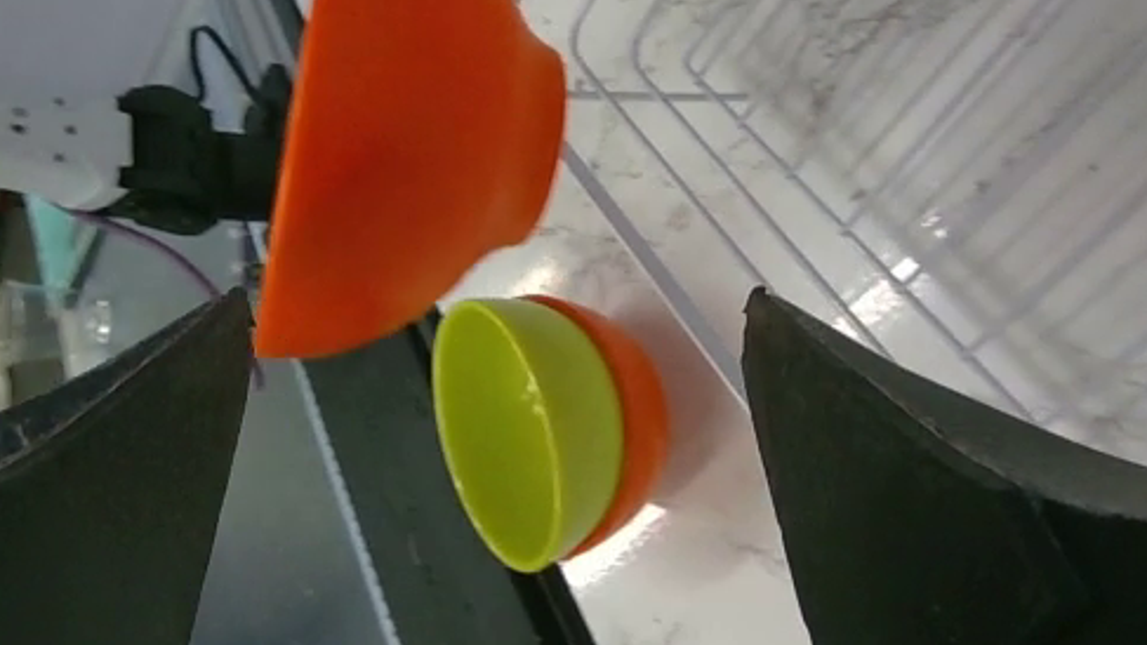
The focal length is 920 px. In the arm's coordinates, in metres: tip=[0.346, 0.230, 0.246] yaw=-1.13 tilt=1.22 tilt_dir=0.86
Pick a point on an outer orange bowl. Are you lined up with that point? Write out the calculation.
Outer orange bowl: pixel (641, 413)
Going straight down, the gripper lands at: (1024, 326)
Gap right in the picture ≈ -0.131 m
Gap up in the picture ≈ -0.031 m
Picture right, in the arm's axes = (cos(yaw), sin(yaw)) = (cos(-1.13), sin(-1.13)) = (0.427, -0.904)
Picture up, in the arm's axes = (-sin(yaw), cos(yaw)) = (0.904, 0.427)
Move = gap right × picture right + gap up × picture up = -0.131 × (0.427, -0.904) + (-0.031) × (0.904, 0.427) = (-0.084, 0.105) m
Target = tip + move = (0.346, 0.230) + (-0.084, 0.105) = (0.262, 0.335) m
Length of the move = √((-0.084)² + 0.105²) = 0.134 m
Lined up (within 0.02 m)? 0.134 ≥ 0.02, so no
